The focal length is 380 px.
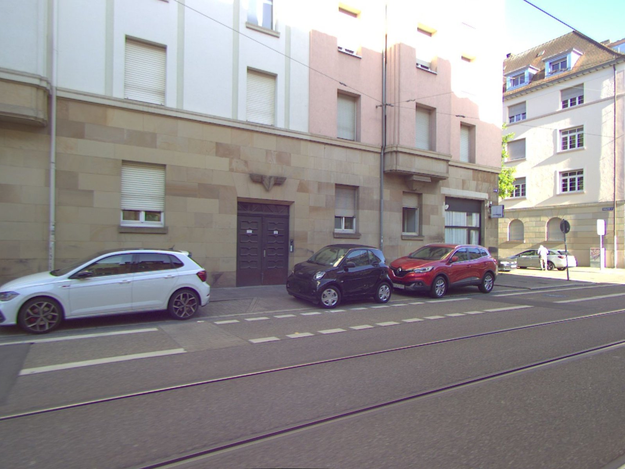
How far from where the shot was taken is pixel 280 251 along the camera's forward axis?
1389cm

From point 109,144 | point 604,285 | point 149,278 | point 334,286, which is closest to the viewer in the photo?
point 149,278

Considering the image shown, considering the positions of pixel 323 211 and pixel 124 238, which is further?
pixel 323 211

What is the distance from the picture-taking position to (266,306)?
31.1 ft

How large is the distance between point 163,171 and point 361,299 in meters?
6.93

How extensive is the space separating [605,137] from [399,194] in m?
22.7

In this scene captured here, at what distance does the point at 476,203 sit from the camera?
788 inches

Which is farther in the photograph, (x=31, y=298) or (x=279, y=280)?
(x=279, y=280)

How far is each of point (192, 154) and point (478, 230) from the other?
14910 millimetres

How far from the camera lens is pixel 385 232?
1640 cm

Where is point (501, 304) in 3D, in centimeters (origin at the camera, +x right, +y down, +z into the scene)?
(482, 172, 1014)

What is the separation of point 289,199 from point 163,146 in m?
4.62

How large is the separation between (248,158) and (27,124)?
617 centimetres

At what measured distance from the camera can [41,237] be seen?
31.7ft

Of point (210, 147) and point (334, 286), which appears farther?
point (210, 147)

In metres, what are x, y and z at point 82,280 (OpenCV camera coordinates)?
(-4.29, 0.81, 6.94)

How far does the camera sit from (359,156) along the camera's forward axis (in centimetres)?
1563

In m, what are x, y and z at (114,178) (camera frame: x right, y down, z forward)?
(-5.62, -1.54, 10.61)

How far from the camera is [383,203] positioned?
1630 cm

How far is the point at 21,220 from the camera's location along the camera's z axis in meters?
9.41

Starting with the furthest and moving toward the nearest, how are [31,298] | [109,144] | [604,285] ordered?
[604,285]
[109,144]
[31,298]

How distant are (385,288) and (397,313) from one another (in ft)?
7.51

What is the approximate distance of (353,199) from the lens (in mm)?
15627
